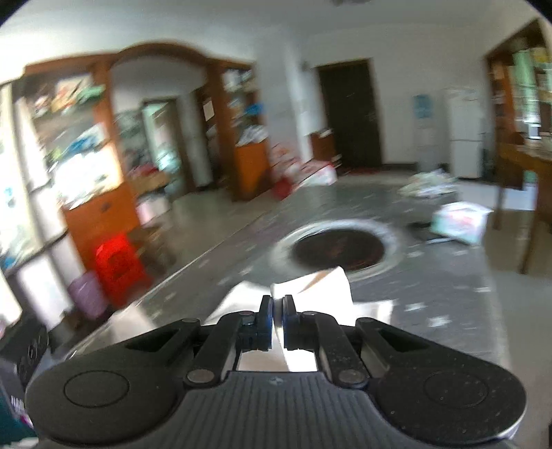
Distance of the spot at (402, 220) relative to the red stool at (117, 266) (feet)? ~6.3 feet
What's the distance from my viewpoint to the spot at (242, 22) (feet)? ~9.3 feet
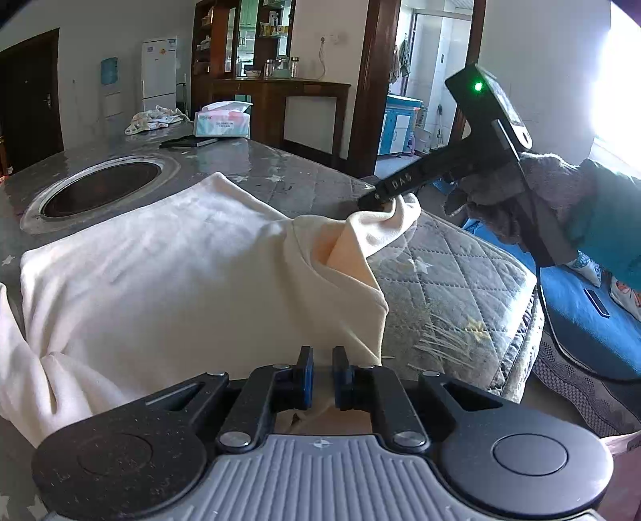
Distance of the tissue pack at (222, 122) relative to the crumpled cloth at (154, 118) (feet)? ~1.4 feet
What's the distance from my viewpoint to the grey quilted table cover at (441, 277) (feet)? ~0.9 feet
